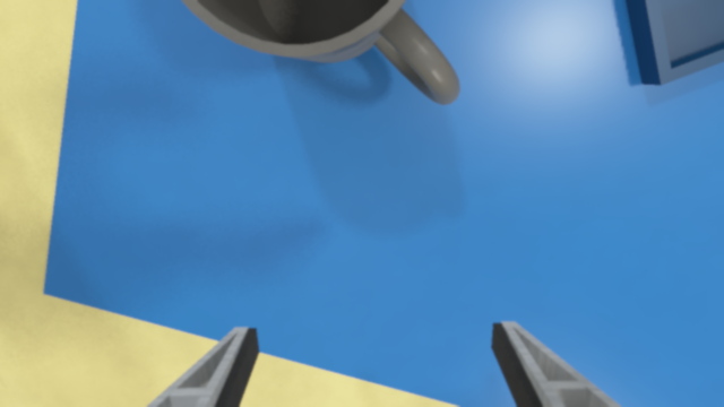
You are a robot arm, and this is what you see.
### If the end effector should aim straight at the point at 39,195, what in-plane move is needed?
A. 18.8 cm right, 0.1 cm up
B. 18.8 cm left, 0.1 cm up
B. 18.8 cm left, 0.1 cm up

### Relative to the gripper, where exactly is the point at 32,85: left/right, above/below, ahead/behind?
A. 17.8 cm left, 6.1 cm up, 13.0 cm forward
B. 17.8 cm right, 6.1 cm up, 13.0 cm forward
C. 17.8 cm left, 6.1 cm down, 13.0 cm forward
D. 17.8 cm right, 6.1 cm down, 13.0 cm forward
A. 17.8 cm left, 6.1 cm up, 13.0 cm forward

### how far ahead of the gripper tips is the point at 39,195 along its axis
A. 21.8 cm
B. 12.9 cm
B. 12.9 cm

### Up or down, in the image from the gripper's camera, to point the fingers at the point at 608,18?
A. down
B. up
B. up

### Compute the depth of the point at 608,18 in camera coordinates.
A. 9.9 cm
B. 31.9 cm
C. 21.6 cm
D. 14.6 cm
C. 21.6 cm

### If you want to line up with the point at 608,18, is it a left or a right move?
A. right
B. left
A. right

